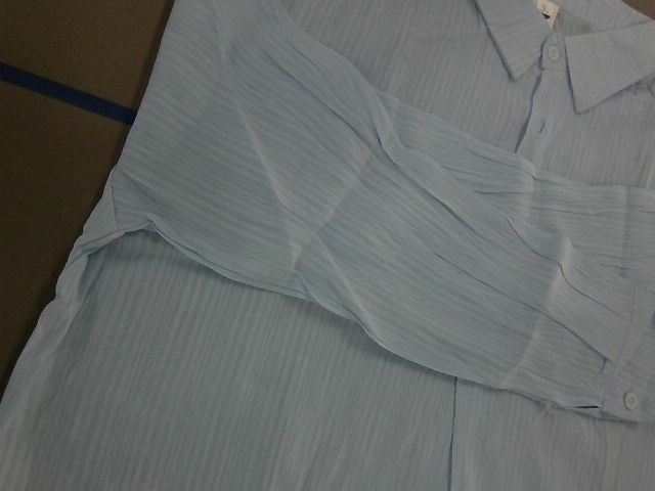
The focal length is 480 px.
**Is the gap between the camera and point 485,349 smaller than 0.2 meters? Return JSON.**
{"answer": false}

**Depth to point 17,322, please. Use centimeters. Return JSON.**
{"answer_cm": 26}

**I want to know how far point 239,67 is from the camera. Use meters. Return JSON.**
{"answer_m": 0.31}

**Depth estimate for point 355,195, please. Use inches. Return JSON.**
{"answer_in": 13}

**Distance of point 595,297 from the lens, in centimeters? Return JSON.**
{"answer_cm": 37}

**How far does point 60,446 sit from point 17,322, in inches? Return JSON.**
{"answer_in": 3}

